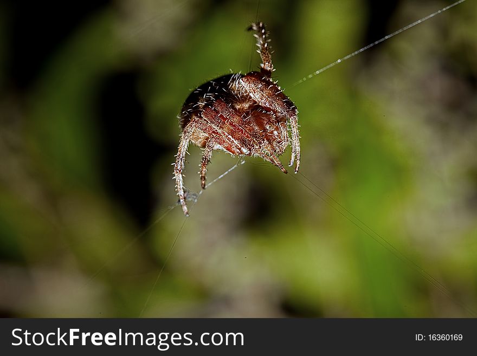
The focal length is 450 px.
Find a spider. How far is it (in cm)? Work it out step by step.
Pixel: (239, 118)
Endpoints: (174, 175), (276, 85)
Apparent span = √((276 − 174)² + (175 − 85)²) = 136 px
True span ≈ 1.4 cm
Distance = focal length × true span / apparent span = 450 × 1.4 / 136 = 4.6 cm
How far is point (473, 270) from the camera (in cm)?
6.3
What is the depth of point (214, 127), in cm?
4.5
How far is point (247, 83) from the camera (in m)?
0.046
